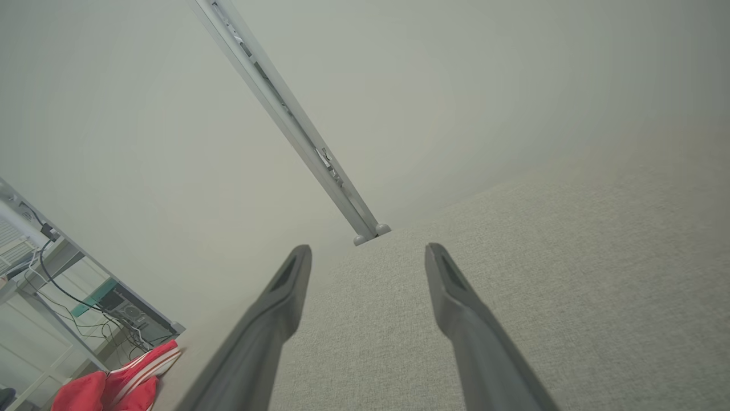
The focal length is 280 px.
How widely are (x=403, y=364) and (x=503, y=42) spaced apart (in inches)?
23.31

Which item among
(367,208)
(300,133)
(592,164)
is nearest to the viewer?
(592,164)

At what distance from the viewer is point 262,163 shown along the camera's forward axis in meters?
0.72

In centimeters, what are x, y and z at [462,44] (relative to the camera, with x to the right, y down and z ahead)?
(18.9, -35.4, 53.4)

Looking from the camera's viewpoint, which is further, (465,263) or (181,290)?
(181,290)

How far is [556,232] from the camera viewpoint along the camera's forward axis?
0.26 m

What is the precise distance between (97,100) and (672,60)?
126.8cm

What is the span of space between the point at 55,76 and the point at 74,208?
16.72 inches

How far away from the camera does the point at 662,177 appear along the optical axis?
0.25m

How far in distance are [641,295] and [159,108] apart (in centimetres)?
91.7

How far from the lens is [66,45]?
622 millimetres

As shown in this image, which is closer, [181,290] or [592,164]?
[592,164]

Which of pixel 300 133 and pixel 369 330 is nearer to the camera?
pixel 369 330

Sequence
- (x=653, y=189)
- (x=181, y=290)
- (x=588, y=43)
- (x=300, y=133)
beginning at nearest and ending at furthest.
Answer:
(x=653, y=189), (x=588, y=43), (x=300, y=133), (x=181, y=290)

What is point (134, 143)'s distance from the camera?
2.420 feet

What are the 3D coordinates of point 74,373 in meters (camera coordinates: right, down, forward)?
(-2.013, 1.013, 1.844)

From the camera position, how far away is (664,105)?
0.53 meters

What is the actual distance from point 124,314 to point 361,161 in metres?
1.63

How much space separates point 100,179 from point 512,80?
1.12m

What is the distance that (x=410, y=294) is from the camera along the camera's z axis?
11.75 inches

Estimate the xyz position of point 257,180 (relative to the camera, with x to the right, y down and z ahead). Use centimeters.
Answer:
(-28.6, -12.6, 75.0)

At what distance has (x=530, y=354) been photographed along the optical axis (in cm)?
19.1

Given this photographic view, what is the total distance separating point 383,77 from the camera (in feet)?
1.93
